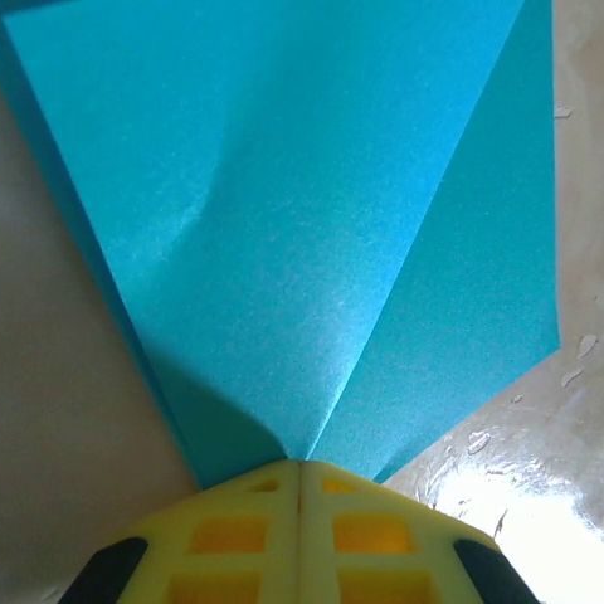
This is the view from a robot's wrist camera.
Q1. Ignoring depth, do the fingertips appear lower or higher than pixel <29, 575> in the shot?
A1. higher

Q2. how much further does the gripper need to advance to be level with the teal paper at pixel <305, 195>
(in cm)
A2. 0.6

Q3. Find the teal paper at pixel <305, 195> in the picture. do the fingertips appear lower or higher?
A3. lower

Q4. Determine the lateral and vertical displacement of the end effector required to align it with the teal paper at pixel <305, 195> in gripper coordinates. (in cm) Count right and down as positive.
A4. [0.1, -5.4]

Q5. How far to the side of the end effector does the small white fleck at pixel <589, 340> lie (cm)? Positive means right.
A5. 8.4

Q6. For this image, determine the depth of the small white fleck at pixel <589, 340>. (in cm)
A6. 14.2

